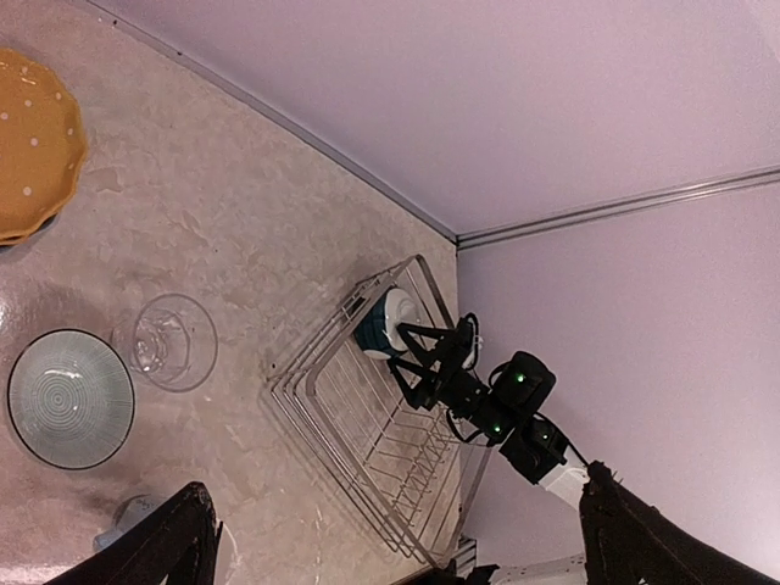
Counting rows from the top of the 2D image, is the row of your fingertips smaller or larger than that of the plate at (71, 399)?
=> larger
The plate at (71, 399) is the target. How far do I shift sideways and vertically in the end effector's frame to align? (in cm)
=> left 27.6 cm, down 12.3 cm
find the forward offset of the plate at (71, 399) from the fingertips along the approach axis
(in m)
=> around 0.161 m
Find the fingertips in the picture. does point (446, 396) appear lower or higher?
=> higher
